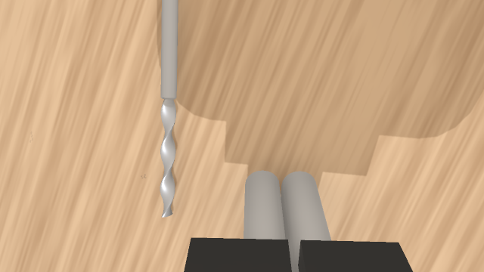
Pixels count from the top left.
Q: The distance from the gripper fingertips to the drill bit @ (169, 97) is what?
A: 1.8 inches
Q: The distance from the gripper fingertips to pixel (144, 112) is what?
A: 2.0 inches
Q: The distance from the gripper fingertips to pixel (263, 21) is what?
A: 2.2 inches
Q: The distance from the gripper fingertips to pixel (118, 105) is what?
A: 2.4 inches
